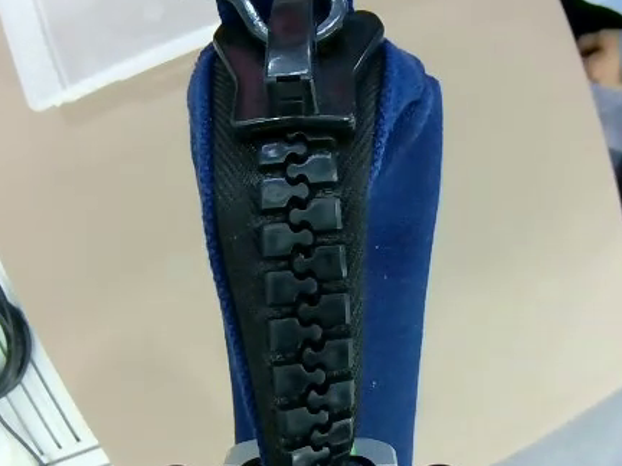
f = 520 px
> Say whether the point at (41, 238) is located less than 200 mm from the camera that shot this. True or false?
false
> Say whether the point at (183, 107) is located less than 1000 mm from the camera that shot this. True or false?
true
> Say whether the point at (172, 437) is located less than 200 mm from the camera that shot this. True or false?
false
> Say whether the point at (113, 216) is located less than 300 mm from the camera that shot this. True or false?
false
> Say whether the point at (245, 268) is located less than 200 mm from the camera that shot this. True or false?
true
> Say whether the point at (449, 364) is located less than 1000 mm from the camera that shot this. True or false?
true
